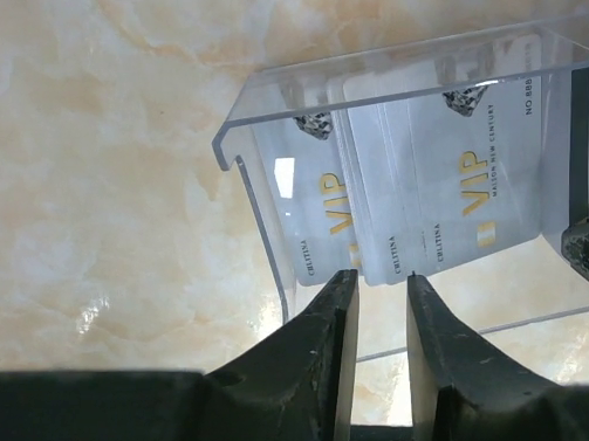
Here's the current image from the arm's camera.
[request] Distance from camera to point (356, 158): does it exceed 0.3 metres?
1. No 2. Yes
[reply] 1
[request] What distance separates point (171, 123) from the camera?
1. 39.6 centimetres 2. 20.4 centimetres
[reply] 2
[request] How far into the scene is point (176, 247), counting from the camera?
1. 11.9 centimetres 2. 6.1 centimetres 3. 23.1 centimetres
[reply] 3
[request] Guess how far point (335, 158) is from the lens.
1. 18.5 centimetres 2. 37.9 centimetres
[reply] 1
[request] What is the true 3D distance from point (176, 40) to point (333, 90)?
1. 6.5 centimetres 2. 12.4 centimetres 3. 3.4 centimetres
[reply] 1
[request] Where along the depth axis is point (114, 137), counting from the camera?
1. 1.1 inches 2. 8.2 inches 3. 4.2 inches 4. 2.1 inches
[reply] 2
